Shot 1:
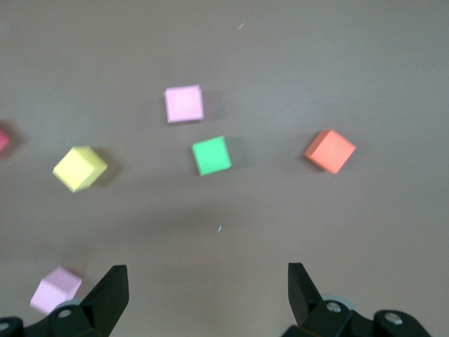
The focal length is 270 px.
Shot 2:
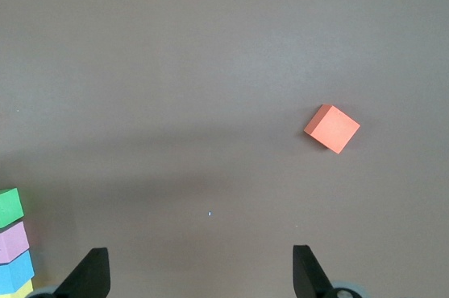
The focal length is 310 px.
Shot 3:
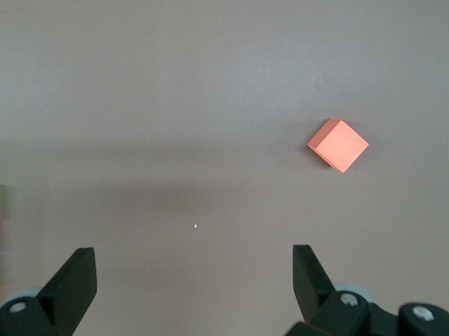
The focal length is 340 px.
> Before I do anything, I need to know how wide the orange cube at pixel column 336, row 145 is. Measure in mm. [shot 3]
about 74 millimetres
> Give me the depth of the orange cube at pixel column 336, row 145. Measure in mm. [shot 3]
about 528 millimetres
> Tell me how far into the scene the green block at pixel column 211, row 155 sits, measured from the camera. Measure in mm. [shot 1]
about 529 millimetres
